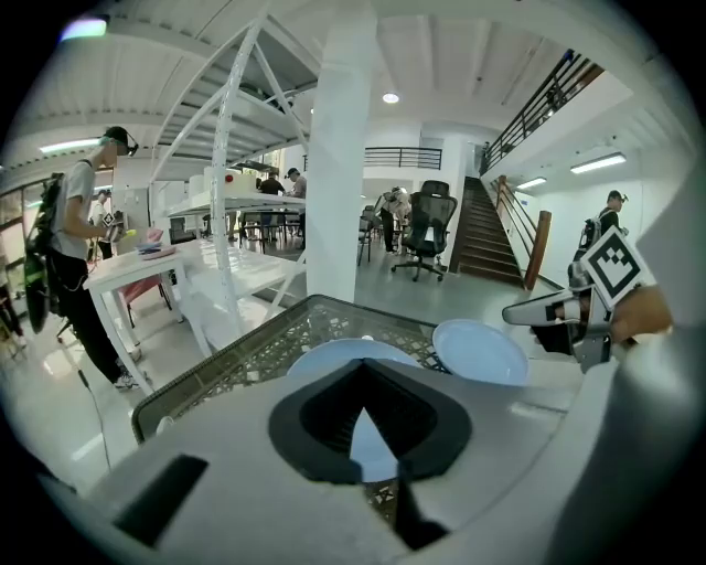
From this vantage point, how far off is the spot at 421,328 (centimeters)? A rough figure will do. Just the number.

46

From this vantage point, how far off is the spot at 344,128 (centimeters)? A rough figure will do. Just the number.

63

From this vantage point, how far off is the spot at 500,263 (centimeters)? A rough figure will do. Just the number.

232

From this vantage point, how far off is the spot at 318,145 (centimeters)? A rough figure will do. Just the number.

67

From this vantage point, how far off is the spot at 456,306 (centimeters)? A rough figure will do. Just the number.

144

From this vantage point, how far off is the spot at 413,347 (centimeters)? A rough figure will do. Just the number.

40

